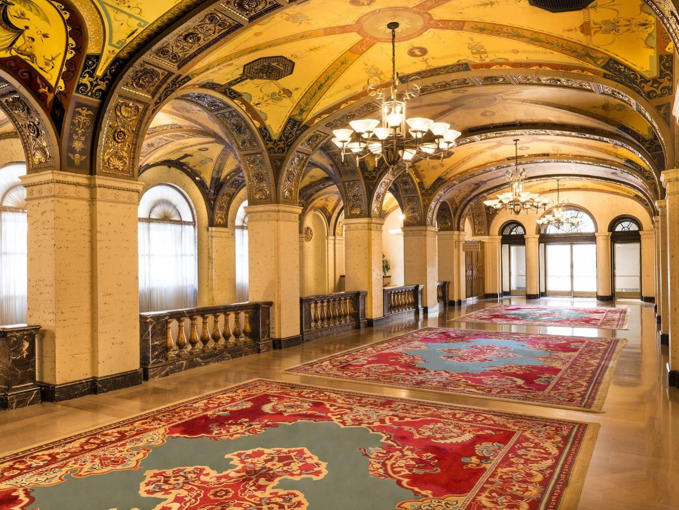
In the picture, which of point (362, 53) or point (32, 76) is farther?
point (362, 53)

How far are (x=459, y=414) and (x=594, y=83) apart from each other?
5.15 metres

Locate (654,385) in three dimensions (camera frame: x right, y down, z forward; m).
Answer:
(3.77, 1.56, 6.18)

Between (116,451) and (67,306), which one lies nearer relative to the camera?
(116,451)

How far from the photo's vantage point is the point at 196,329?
25.2 ft

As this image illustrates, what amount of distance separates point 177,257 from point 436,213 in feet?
26.6

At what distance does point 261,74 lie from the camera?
7.43 meters

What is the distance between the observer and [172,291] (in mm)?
15822

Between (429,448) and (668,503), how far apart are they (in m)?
1.58

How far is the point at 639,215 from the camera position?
63.8 feet

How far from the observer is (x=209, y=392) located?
5855 mm

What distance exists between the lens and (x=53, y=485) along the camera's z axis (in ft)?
11.2

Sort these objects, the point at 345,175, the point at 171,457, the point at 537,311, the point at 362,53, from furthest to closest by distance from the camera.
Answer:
1. the point at 537,311
2. the point at 345,175
3. the point at 362,53
4. the point at 171,457

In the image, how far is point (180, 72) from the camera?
243 inches

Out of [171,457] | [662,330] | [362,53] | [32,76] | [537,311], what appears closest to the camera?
[171,457]

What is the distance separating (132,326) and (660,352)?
8.08 meters

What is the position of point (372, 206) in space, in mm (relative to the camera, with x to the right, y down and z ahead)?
(789, -1171, 12343)

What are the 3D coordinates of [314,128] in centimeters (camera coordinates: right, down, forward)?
(-43, -219, 885)

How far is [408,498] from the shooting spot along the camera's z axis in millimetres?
3207

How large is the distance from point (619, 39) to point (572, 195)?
15.5 metres

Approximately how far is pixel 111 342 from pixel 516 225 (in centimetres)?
1875

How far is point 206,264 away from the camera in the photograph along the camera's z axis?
16.7 m

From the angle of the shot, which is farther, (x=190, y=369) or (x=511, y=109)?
(x=511, y=109)
